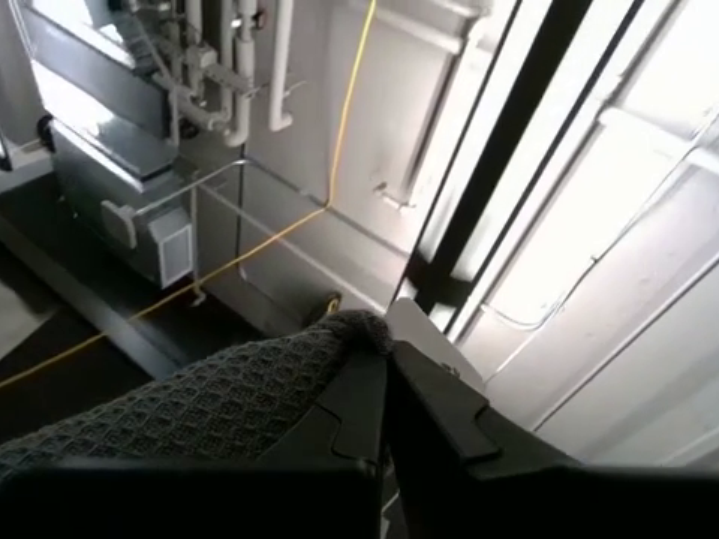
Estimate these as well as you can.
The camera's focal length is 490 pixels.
- Q: distance between pixel (23, 145) and the weave at pixel (222, 397), in m?
= 3.75
- Nearer to camera: the weave at pixel (222, 397), or pixel (0, 180)?
= weave at pixel (222, 397)
- Which one is more distant from the lens: pixel (231, 247) or pixel (438, 163)?
= pixel (231, 247)
- For this image, is the camera closer to pixel (668, 445) or not, when compared with pixel (102, 358)? (yes/no)
= yes
- How far does pixel (102, 358) sit from pixel (231, 247), in m?
= 1.03
- Determine the distance from pixel (668, 445) to pixel (438, 163). Give it in m.
= 1.49
- Say the depth of pixel (144, 294). Give it in m.
= 3.16
